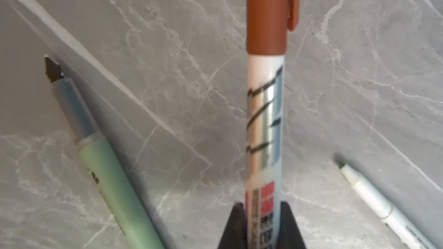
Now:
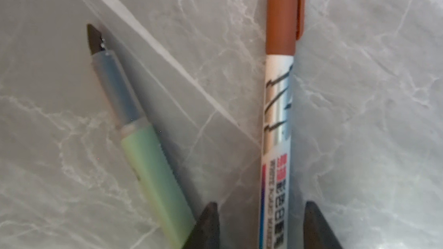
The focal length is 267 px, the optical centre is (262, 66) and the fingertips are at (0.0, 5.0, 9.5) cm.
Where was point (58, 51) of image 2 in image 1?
[16, 80]
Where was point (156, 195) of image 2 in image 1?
[112, 197]
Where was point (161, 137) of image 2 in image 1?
[113, 147]
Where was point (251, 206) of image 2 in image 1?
[187, 199]
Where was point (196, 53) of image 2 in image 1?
[141, 79]
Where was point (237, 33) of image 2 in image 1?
[175, 62]
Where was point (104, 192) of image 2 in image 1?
[58, 200]
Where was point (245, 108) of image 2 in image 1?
[182, 121]
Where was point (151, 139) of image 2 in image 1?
[106, 149]
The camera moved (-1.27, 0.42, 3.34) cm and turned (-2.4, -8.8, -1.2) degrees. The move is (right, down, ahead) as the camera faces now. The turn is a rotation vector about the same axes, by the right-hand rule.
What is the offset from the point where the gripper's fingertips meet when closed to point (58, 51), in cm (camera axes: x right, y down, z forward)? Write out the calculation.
In image 1: (16, 80)
Lens distortion: small
With the camera's turn undone = (16, 80) rotated by (2.4, 8.8, 1.2) degrees = (83, 64)
Disparity in x = 83 − 58 = 25 px
Pixels from centre = 83 − 262 = -179 px
Depth = (focal length × move right − pixels from centre × move ahead) / disparity = (267 × (-1.27) − (-179) × 3.34) / 25 = (-339.09 − (-597.86)) / 25 = 258.77 / 25 = 10.4 cm
Right of the camera = (x − centre x) × depth / focal length = (58 − 262) × 10.4 / 267 = -7.9 cm
Down from the camera = (y − centre y) × depth / focal length = (51 − 66) × 10.4 / 267 = -0.6 cm
Offset = (right, down, depth) − fingertips = (-7.9, -0.6, 10.4) − (0.0, 5.0, 9.5) = (-7.9, -5.6, 0.9) cm
Would closing now pinch that exact spot? no
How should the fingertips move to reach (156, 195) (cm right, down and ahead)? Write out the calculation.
In image 1: (112, 197)
Lens distortion: small
With the camera's turn undone = (112, 197) rotated by (2.4, 8.8, 1.2) degrees = (162, 172)
Disparity in y = 172 − 195 = -23 px
Pixels from centre = 172 − 66 = 106 px
Depth = (focal length × move down − pixels from centre × move ahead) / disparity = (267 × 0.42 − 106 × 3.34) / (-23) = (112.14 − 354.04) / (-23) = -241.9 / (-23) = 10.5 cm
Right of the camera ≈ -4.2 cm
Down from the camera ≈ 4.8 cm
Offset = (right, down, depth) − fingertips = (-4.2, 4.8, 10.5) − (0.0, 5.0, 9.5) = (-4.2, -0.2, 1.0) cm
Would closing now pinch that exact spot? maybe
